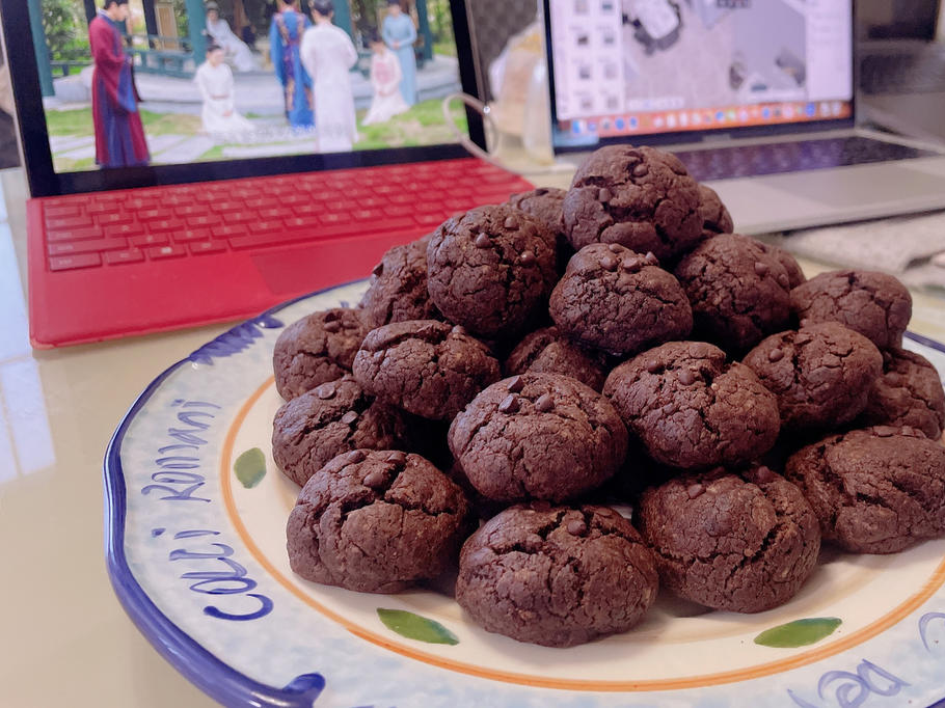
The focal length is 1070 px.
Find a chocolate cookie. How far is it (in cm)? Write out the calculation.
Position in the image: (557, 573)
Opposite edges: (460, 573), (657, 576)
Span in pixels = sqrt((657 - 460)^2 + (576 - 573)^2) = 197 px
Actual span ≈ 5.7 cm
Depth = focal length * actual span / span in pixels = 1070 * 5.7 / 197 = 31.0 cm
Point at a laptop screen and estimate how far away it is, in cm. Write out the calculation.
Position in the image: (235, 39)
Opposite edges: (32, 33), (453, 44)
Span in pixels = sqrt((453 - 32)^2 + (44 - 33)^2) = 421 px
Actual span ≈ 23.7 cm
Depth = focal length * actual span / span in pixels = 1070 * 23.7 / 421 = 60.2 cm
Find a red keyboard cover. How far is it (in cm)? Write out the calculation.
Position in the image: (230, 243)
Opposite edges: (31, 283), (527, 183)
Span in pixels = sqrt((527 - 31)^2 + (283 - 183)^2) = 506 px
Actual span ≈ 24.6 cm
Depth = focal length * actual span / span in pixels = 1070 * 24.6 / 506 = 52.0 cm
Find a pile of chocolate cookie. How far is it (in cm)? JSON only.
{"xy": [609, 410], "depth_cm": 33.8}
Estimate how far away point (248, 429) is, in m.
0.375
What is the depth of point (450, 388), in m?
0.354
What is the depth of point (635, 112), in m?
0.636
